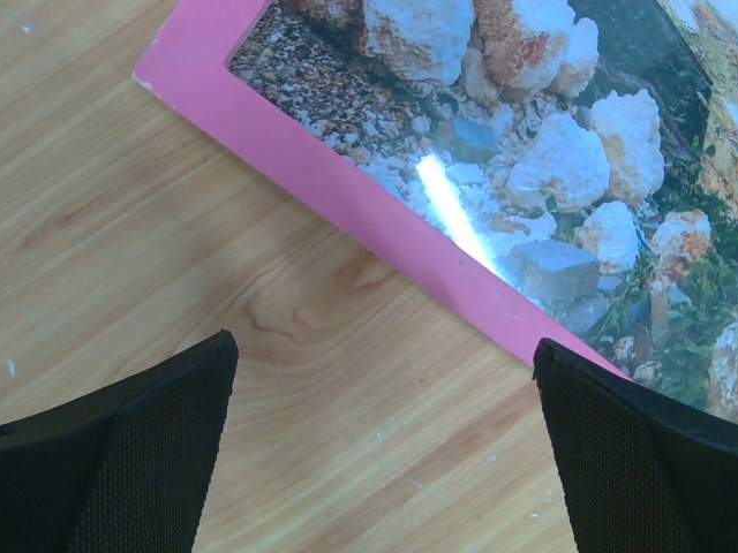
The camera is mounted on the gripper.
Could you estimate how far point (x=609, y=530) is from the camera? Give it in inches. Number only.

3.8

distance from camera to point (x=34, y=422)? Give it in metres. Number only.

0.085

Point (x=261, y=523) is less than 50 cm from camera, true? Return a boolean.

true

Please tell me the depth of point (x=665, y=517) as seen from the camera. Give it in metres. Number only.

0.077

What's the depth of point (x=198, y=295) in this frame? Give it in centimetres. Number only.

19.9

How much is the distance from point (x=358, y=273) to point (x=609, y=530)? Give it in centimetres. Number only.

13.2

